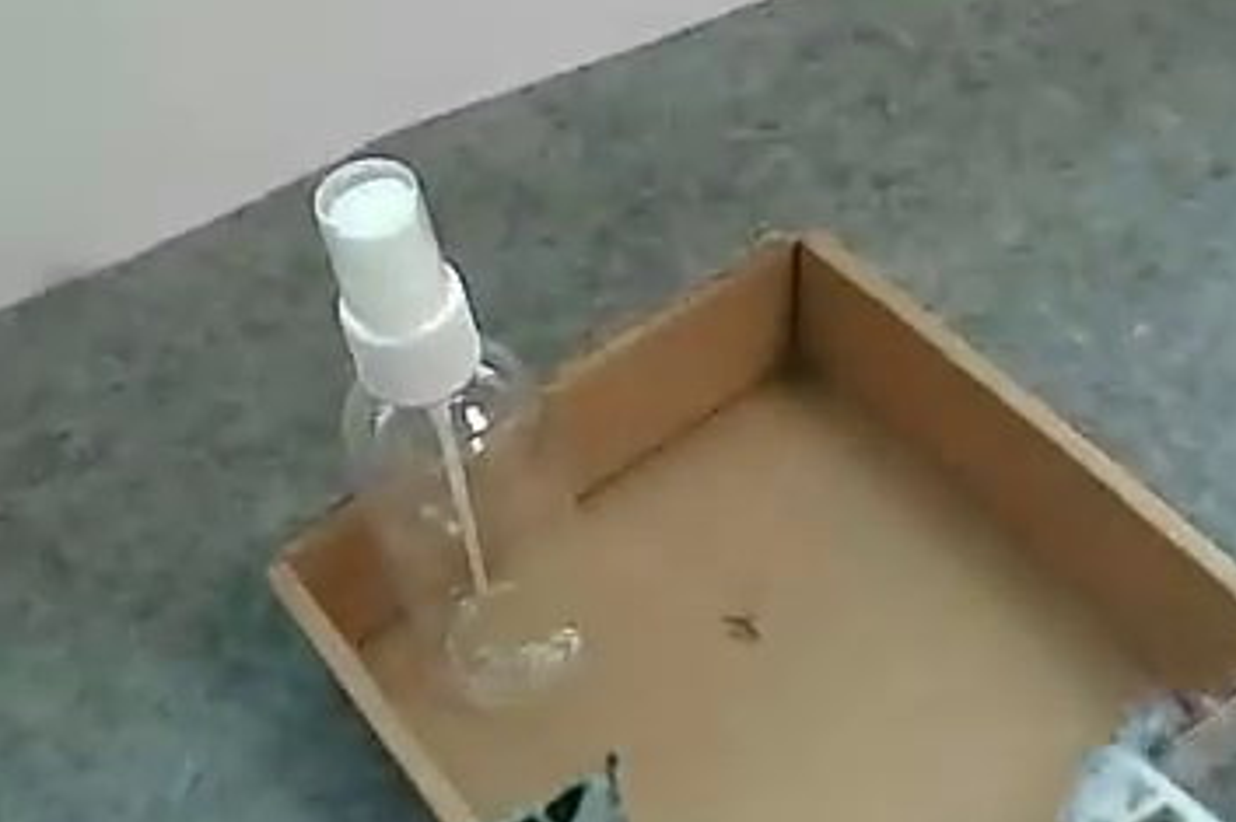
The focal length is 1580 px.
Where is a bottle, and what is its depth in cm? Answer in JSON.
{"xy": [456, 470], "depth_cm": 29.9}
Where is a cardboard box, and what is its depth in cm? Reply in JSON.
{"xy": [884, 596], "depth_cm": 36.6}
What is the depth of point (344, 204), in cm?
25.8
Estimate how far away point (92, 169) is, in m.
0.443
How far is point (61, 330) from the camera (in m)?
0.452
